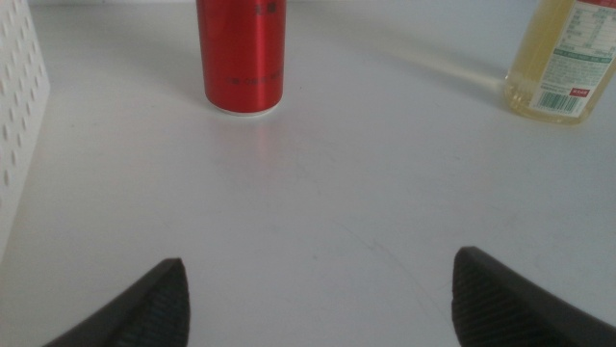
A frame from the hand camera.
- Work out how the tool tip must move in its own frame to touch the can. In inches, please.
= left: 1.9, then up: 1.7, then forward: 7.8
